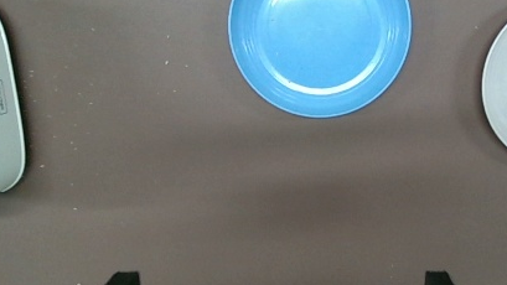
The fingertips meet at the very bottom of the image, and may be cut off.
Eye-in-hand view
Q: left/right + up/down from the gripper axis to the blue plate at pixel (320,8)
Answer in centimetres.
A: Right 1.5 cm; up 13.1 cm.
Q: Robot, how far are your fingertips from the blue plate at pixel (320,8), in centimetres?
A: ~40.8 cm.
